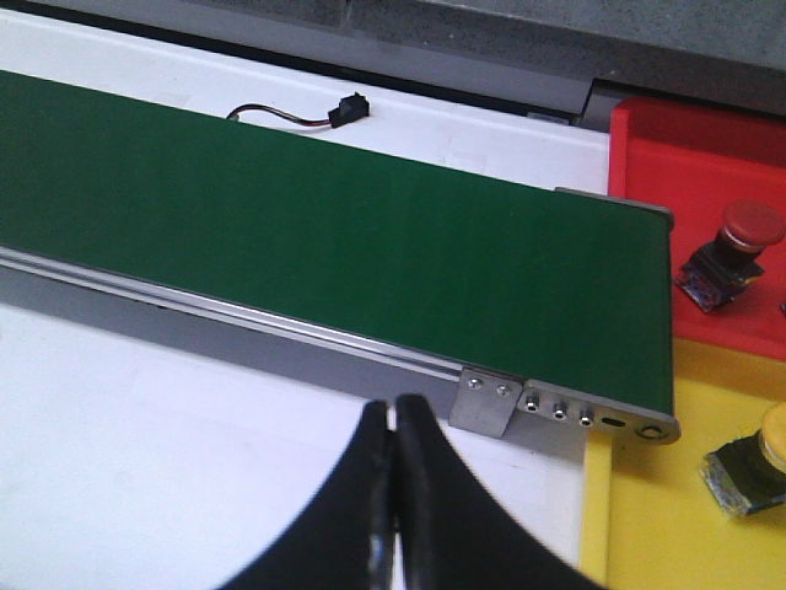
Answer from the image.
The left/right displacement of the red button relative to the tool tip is 22.4 cm right.
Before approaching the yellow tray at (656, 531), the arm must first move 14.6 cm right and 17.7 cm down.
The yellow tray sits 33.6 cm from the camera.
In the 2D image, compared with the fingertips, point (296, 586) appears lower.
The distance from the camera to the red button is 37.7 cm.
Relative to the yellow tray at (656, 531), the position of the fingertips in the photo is higher.
